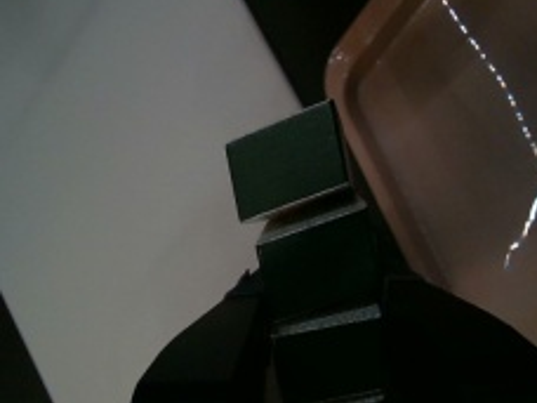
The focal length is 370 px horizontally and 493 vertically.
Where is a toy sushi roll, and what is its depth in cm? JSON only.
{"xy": [295, 166], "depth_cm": 11.2}
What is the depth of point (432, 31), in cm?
19.9
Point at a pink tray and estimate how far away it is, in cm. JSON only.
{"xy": [469, 147], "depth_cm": 19.8}
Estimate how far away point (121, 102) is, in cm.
26.4
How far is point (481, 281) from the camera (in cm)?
20.2
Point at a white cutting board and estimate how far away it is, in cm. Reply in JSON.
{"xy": [107, 147], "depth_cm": 27.1}
